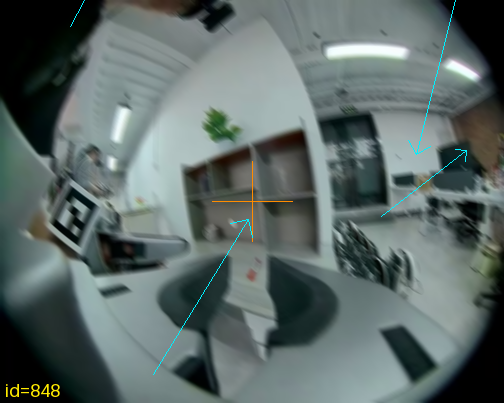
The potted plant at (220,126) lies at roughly 60.5 centimeters from the camera.
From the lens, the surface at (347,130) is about 222.4 centimeters away.
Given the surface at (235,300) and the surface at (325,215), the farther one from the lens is the surface at (325,215).
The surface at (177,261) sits 53.6 centimeters from the camera.
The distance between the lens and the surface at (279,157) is 61.1 centimeters.
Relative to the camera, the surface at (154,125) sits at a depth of 140.7 centimeters.
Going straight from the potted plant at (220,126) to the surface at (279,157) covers 38.1 centimeters.
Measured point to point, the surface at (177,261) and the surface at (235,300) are 42.8 centimeters apart.
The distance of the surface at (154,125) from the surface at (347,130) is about 406.8 centimeters.
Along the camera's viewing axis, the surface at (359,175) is 224.6 centimeters out.
